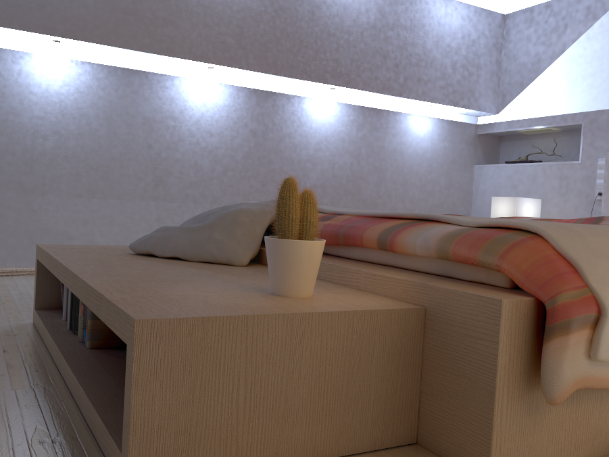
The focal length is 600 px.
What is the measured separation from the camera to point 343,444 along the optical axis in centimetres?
124

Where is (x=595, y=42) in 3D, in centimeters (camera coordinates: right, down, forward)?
(208, -133, 433)

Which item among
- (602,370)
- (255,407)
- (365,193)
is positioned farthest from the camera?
(365,193)

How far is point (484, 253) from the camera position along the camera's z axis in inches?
51.7

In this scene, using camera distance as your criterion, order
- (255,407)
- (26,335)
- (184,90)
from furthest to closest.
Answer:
(184,90)
(26,335)
(255,407)

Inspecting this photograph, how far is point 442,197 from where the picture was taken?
512 cm

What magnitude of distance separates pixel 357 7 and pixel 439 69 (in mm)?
868

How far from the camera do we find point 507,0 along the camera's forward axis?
16.5 ft

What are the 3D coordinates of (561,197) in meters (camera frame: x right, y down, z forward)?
(1.92, -0.24, 4.53)

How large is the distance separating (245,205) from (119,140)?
194 centimetres

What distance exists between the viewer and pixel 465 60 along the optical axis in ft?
15.9

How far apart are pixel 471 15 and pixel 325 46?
144 centimetres

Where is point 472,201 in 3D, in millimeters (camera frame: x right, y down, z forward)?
(1475, -240, 5293)

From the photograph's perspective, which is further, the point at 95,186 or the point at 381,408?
the point at 95,186

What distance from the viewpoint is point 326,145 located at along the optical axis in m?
4.51

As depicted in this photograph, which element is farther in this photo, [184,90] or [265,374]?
[184,90]

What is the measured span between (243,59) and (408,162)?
1709mm

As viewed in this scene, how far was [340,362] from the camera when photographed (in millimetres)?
1226

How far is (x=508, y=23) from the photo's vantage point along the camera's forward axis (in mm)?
5012

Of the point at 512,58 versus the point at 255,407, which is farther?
the point at 512,58

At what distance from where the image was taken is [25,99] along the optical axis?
3454mm

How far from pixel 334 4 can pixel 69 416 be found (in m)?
3.56

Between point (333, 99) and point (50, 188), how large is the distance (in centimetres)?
212
